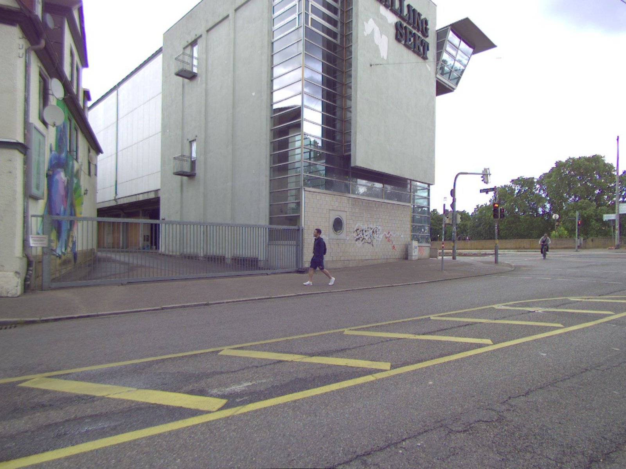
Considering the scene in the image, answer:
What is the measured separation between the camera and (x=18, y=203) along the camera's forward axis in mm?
9721

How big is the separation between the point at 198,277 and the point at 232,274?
1.61 meters

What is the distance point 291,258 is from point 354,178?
5.92m

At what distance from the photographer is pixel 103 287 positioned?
34.5 ft

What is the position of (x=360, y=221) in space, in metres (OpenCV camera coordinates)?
(2.54, -0.69, 20.79)

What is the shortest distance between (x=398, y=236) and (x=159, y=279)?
49.5 feet

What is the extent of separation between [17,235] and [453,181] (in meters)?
24.3

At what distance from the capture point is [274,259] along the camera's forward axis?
18.7 m

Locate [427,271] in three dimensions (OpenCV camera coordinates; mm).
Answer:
(4795, 1493, 16274)

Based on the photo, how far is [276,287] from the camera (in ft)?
37.3

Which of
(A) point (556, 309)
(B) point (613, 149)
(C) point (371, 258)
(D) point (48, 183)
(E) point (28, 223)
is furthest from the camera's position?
(B) point (613, 149)

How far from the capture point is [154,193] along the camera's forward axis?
104ft

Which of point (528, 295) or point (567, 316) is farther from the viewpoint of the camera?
point (528, 295)

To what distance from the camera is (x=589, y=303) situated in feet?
27.5

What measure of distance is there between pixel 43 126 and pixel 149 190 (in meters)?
20.9

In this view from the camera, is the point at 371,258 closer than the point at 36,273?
No

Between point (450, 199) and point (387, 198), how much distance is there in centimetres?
639

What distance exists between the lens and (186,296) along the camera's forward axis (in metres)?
9.68

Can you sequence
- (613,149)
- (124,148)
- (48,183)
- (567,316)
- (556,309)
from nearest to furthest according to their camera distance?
1. (567,316)
2. (556,309)
3. (48,183)
4. (124,148)
5. (613,149)

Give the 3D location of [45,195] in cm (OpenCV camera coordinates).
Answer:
(-871, -122, 1231)

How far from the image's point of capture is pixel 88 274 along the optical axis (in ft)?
44.0

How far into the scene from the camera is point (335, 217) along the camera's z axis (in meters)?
19.9

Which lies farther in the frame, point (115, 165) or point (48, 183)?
point (115, 165)
